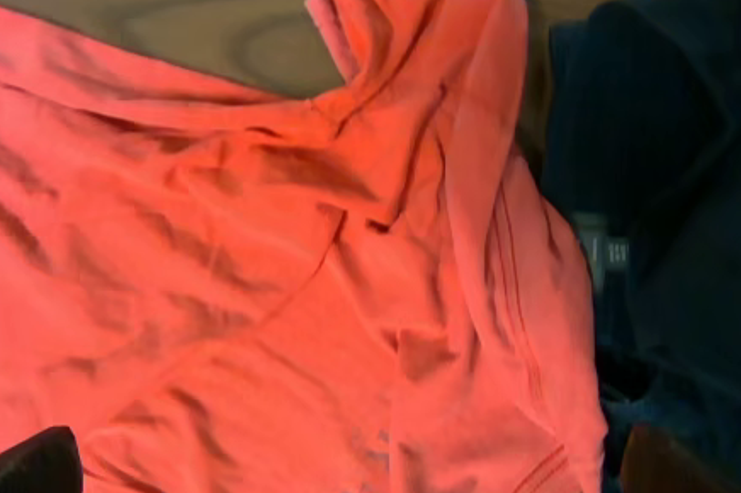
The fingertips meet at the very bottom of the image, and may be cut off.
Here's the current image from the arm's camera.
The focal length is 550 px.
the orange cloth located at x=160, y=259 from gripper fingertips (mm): 273
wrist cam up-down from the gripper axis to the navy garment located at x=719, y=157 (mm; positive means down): -17
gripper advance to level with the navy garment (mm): 162
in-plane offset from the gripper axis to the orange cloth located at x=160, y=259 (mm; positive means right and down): [-116, 65]
